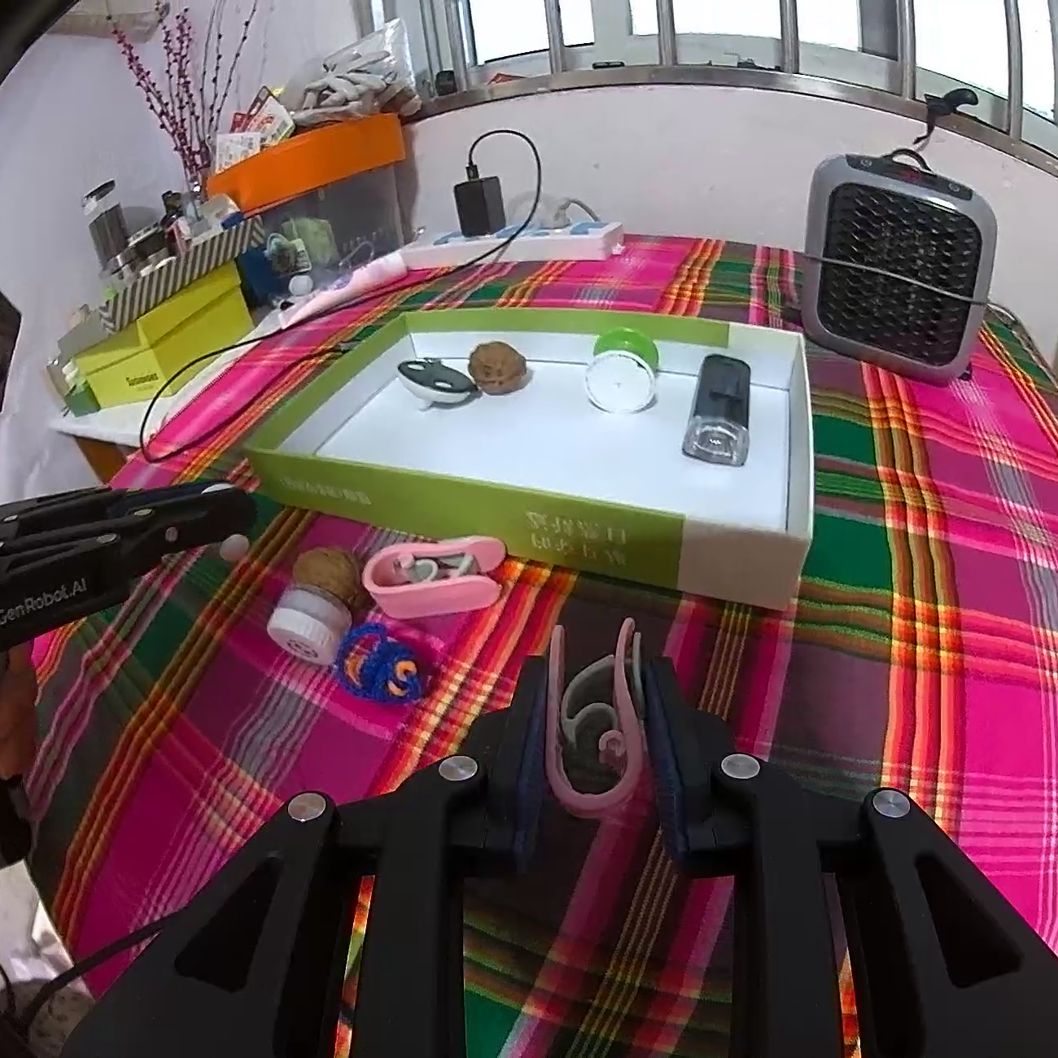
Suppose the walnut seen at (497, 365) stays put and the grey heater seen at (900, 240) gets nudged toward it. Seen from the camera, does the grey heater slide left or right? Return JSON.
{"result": "left"}
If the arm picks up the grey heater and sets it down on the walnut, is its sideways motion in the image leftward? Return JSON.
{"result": "yes"}
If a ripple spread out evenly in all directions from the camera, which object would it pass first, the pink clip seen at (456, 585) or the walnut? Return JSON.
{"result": "the pink clip"}
